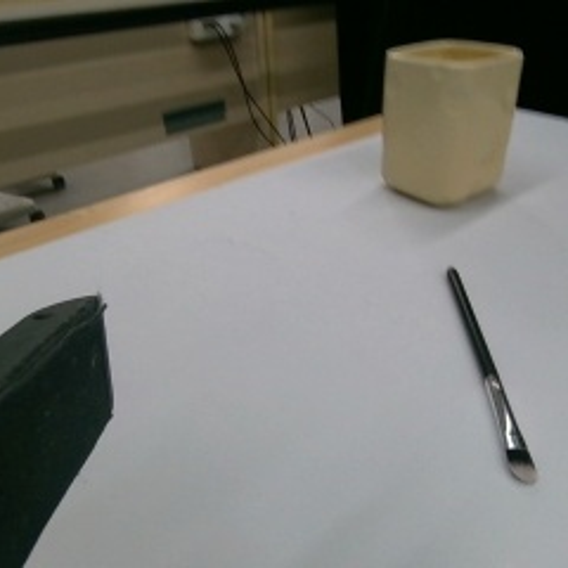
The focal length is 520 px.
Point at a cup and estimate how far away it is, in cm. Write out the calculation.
Location: (448, 117)
Opposite edges: (384, 115), (509, 129)
Size in pixels = sqrt((509 - 384)^2 + (129 - 115)^2) = 126 px
Physical size ≈ 9.6 cm
Distance from the camera = focal length * physical size / size in pixels = 520 * 9.6 / 126 = 39.6 cm
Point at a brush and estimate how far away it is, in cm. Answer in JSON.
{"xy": [491, 375], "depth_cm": 24.8}
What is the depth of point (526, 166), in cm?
47.4
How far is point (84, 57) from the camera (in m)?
1.289
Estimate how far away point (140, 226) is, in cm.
41.1
